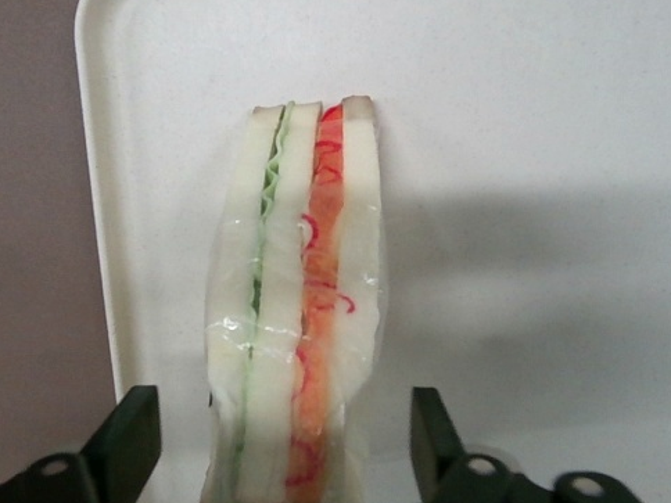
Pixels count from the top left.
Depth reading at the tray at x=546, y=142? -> Around 205 millimeters
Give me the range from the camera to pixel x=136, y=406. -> Around 138 millimeters
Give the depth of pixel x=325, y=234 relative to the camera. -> Around 166 millimeters
